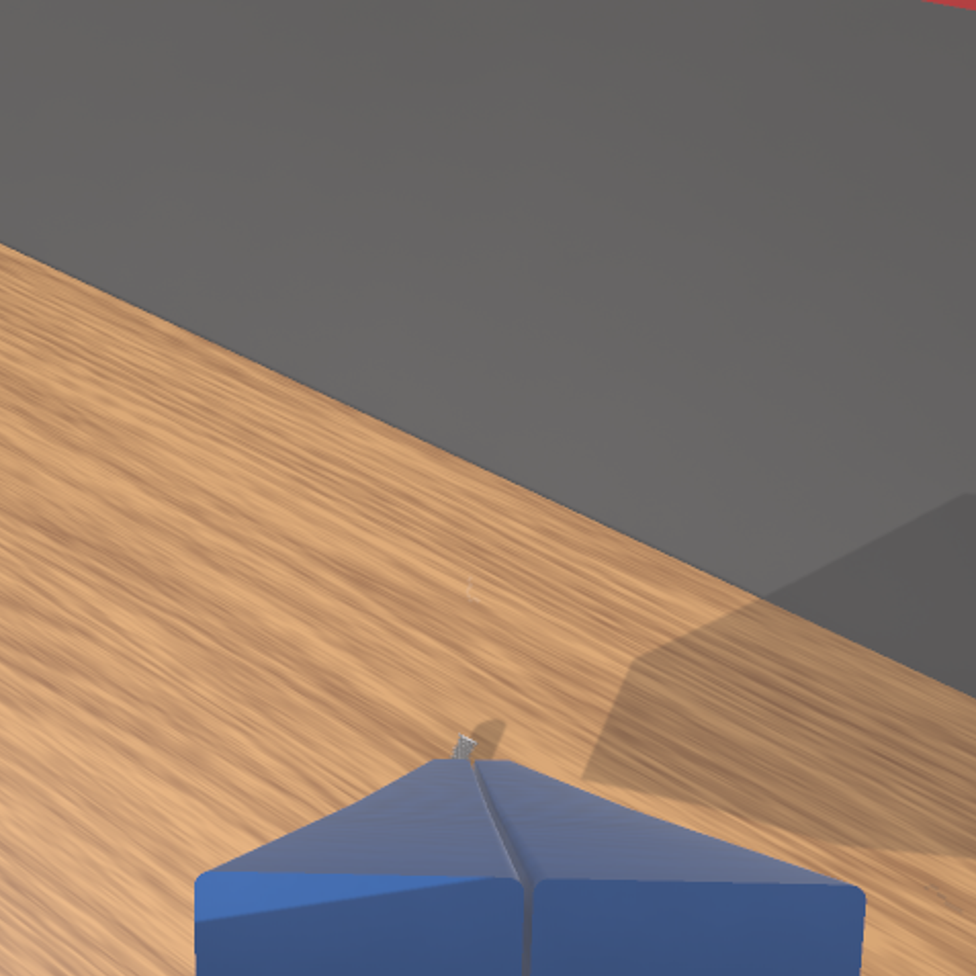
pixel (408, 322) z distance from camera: 17 cm
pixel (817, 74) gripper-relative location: right: 9 cm, up: 15 cm, forward: 9 cm
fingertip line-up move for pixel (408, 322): left: 1 cm, up: 8 cm
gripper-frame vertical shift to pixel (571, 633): up: 2 cm
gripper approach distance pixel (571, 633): 3 cm
